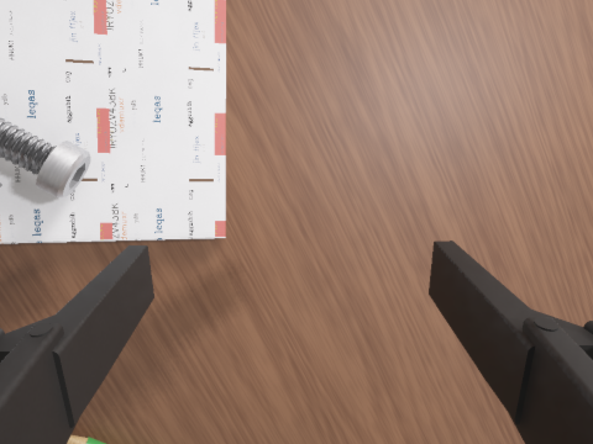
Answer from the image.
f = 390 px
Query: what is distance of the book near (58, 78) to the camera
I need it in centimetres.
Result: 17.5
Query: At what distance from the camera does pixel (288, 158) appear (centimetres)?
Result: 21.7
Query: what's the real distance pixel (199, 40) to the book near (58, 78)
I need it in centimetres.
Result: 6.9
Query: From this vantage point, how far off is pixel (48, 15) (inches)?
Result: 6.7
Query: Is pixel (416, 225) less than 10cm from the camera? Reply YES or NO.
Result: NO
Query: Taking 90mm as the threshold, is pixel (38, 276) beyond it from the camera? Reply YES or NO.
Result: YES
